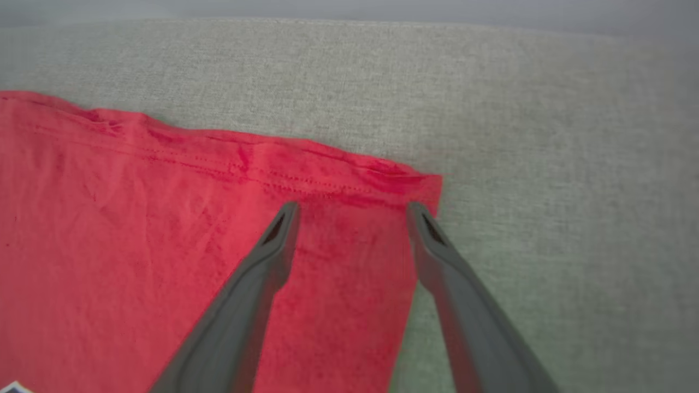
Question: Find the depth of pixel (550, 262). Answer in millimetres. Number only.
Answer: 122

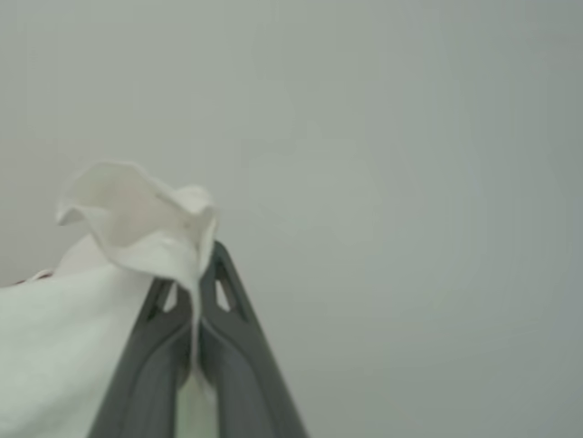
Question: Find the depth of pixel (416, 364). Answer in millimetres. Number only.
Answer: 437

